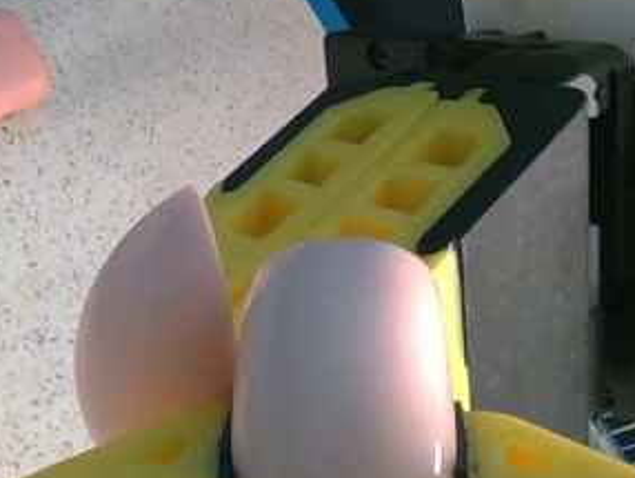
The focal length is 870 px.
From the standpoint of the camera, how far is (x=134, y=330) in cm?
9.3

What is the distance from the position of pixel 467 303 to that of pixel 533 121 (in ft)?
0.104

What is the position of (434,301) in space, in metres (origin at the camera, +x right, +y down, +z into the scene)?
(0.011, 0.006, 0.083)

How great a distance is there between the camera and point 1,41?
0.342 meters

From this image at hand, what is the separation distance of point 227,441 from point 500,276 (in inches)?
2.02

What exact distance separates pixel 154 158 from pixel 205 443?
1.163ft

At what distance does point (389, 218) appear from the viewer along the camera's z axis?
0.396ft

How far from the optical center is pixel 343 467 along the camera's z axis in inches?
2.79

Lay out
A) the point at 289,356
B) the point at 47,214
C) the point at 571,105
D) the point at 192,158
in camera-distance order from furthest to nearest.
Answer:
the point at 192,158 → the point at 47,214 → the point at 571,105 → the point at 289,356

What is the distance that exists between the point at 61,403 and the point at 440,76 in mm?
231

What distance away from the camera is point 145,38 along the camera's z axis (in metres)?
0.461

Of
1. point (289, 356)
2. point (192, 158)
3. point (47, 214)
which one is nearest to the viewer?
point (289, 356)

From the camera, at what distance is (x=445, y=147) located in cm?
13.5

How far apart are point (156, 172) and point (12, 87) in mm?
97

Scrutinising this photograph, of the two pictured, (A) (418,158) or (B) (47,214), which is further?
(B) (47,214)

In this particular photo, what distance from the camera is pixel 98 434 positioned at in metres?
0.098

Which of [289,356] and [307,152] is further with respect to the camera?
[307,152]

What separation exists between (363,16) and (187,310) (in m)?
0.650

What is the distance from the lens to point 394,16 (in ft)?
2.298

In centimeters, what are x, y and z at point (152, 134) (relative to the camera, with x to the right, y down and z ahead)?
(-8.3, -5.3, 43.3)

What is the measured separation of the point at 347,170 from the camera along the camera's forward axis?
135 millimetres

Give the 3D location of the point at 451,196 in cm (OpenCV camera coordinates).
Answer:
(1.9, -0.6, 12.0)
